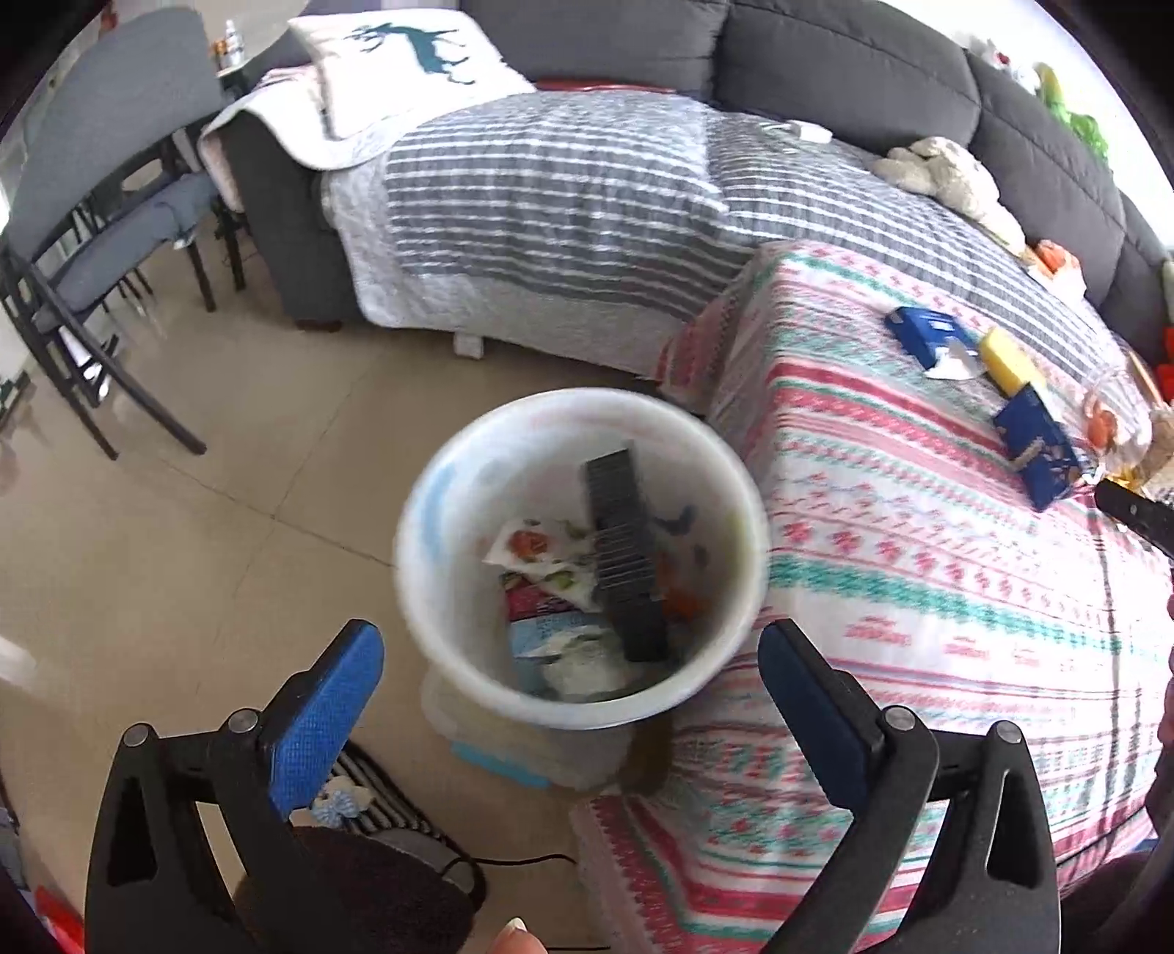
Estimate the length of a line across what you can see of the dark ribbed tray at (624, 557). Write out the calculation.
Actual size: about 3.2 cm
Edges: (594, 562), (655, 553)
Apparent size = sqrt((655 - 594)^2 + (562 - 553)^2) = 62 px
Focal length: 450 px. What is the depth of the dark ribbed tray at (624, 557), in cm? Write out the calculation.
Depth = focal length * actual size / apparent size = 450 * 3.2 / 62 = 23.2 cm
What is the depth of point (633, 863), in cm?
20.6
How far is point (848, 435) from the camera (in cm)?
24.0
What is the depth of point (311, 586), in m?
0.504
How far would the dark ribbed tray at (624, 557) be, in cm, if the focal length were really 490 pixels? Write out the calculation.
Depth = focal length * actual size / apparent size = 490 * 3.2 / 62 = 25.3 cm
